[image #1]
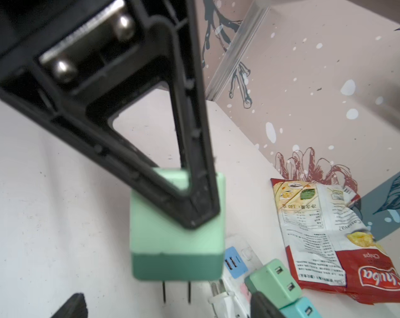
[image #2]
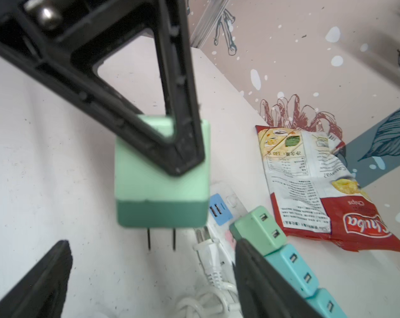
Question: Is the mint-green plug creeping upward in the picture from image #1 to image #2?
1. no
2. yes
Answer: 2. yes

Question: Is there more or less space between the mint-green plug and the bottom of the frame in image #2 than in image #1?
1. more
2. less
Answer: 1. more

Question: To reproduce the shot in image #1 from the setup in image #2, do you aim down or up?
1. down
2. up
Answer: 2. up

